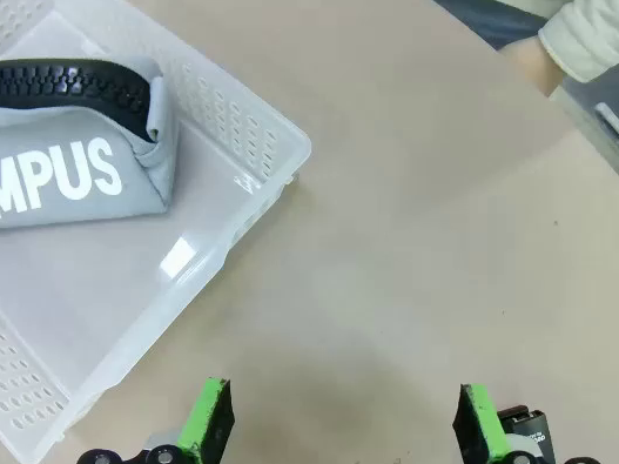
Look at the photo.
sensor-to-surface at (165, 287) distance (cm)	25.2
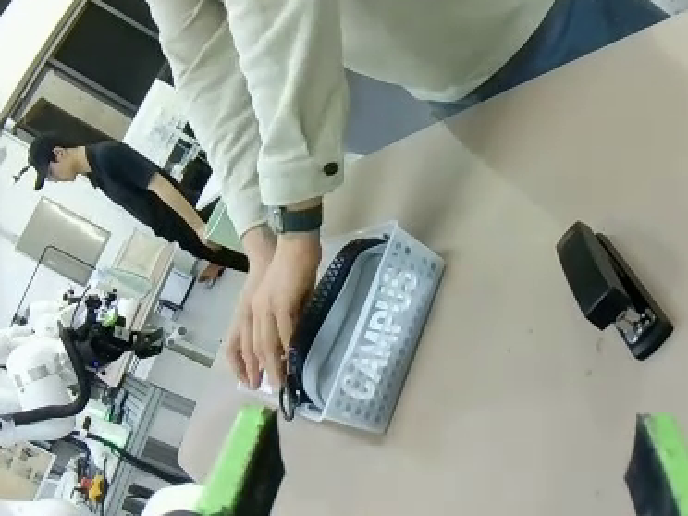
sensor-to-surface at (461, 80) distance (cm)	81.0
